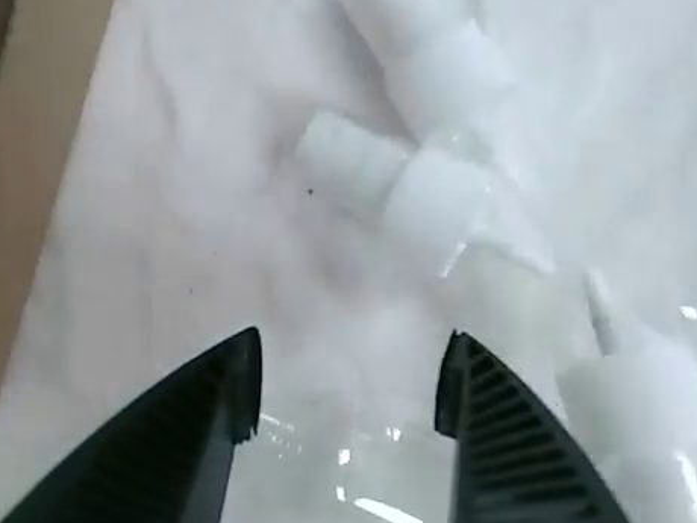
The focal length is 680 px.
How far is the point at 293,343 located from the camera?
158 mm

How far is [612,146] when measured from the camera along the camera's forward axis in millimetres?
165

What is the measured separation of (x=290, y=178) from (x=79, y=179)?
0.05 metres

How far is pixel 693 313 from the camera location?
16.5 cm

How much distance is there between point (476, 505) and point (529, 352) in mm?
77

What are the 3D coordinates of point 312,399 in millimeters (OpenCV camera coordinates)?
(-8, 32, 159)

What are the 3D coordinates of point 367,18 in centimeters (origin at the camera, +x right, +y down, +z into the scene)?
(0.4, -5.6, 16.0)

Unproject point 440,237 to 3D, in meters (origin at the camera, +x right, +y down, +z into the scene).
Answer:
(0.021, -0.005, 0.155)

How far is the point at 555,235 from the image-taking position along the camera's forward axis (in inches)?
6.43

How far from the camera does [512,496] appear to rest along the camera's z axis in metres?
0.09

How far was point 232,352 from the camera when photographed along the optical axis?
12.9 cm

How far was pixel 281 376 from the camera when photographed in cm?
15.8

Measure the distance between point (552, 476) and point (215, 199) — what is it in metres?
0.10

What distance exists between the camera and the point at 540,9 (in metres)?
0.16

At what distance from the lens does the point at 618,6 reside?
165 mm

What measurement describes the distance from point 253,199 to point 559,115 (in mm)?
74

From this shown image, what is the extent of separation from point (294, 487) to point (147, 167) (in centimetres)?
8.2

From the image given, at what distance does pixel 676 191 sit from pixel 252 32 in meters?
0.11
